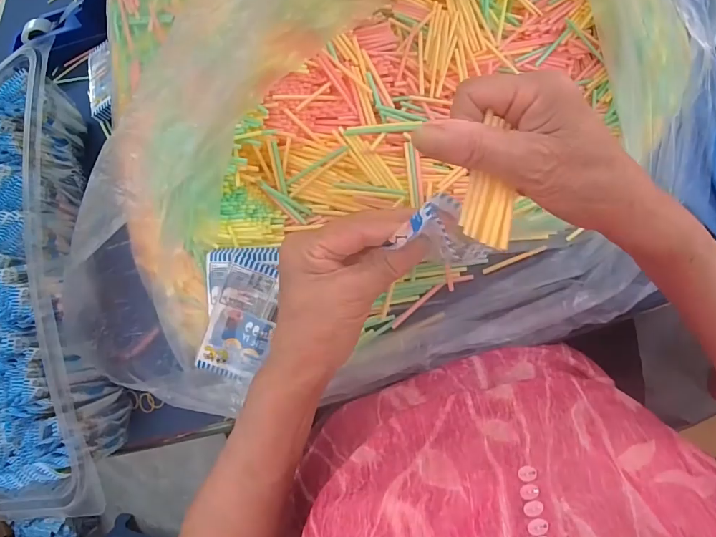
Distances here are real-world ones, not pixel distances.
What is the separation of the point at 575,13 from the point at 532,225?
22.9 cm

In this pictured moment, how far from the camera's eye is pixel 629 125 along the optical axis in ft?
1.038

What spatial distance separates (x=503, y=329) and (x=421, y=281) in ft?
0.263

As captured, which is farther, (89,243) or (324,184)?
(324,184)

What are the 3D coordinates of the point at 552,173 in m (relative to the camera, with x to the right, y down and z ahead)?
(0.087, -0.045, 0.184)

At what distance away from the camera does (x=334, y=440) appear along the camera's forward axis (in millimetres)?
333

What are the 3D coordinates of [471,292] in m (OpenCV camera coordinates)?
(0.096, 0.020, 0.367)

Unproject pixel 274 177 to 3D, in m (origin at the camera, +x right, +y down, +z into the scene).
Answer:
(-0.071, -0.078, 0.367)

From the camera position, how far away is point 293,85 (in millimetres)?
351

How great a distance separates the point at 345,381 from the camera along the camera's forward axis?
34.4 centimetres

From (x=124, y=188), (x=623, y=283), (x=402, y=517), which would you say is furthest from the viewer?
(x=623, y=283)

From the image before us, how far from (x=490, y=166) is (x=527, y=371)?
18.7 cm

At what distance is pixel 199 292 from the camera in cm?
36.5

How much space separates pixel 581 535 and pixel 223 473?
231 mm

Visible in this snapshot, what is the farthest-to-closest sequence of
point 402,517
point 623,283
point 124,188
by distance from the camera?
point 623,283
point 124,188
point 402,517

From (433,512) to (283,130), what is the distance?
306 mm

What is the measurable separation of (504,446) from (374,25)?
0.355 m

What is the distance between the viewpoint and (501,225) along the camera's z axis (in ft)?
0.683

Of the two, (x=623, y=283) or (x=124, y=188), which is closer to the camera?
(x=124, y=188)

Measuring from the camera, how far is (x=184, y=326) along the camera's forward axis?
0.376 metres

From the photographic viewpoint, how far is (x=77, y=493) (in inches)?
10.28

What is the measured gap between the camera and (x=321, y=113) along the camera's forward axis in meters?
0.365
